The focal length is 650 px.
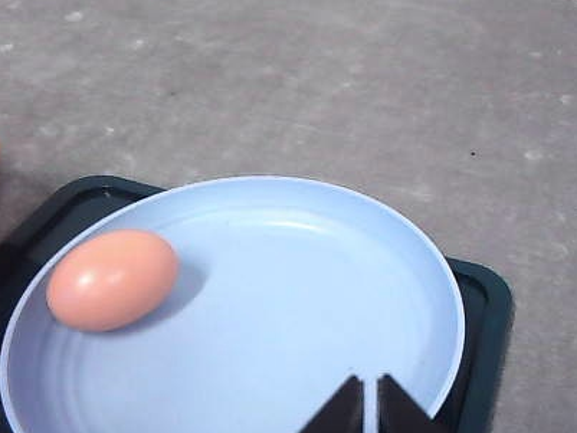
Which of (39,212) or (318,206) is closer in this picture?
(318,206)

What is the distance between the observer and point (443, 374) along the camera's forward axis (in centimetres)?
26.2

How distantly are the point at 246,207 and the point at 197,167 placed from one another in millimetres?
78

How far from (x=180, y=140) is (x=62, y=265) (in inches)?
6.74

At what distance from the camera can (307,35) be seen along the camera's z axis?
1.866 ft

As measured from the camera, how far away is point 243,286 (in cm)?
33.6

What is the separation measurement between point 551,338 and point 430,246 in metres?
0.077

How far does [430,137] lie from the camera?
44.8 cm

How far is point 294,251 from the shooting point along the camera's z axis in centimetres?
35.1

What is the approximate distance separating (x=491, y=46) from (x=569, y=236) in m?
0.240

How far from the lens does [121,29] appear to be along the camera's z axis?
58.3 centimetres

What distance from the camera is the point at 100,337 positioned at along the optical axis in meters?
0.315

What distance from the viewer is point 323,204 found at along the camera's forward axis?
0.360m

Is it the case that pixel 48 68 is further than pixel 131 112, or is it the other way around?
pixel 48 68

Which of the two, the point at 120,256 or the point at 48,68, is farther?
the point at 48,68

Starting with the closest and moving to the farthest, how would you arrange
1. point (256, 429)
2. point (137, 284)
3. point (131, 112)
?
point (256, 429) < point (137, 284) < point (131, 112)

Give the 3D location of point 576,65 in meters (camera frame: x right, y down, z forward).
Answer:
(0.236, -0.125, 0.517)

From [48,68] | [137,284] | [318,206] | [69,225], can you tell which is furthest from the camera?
[48,68]

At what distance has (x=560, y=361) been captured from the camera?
11.83 inches

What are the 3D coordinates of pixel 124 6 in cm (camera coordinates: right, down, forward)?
(-14.6, -18.9, 62.0)

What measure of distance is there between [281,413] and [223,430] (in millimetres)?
25

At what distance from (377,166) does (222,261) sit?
5.24 inches

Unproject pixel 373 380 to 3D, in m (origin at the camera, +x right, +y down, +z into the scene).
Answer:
(0.038, 0.074, 0.287)
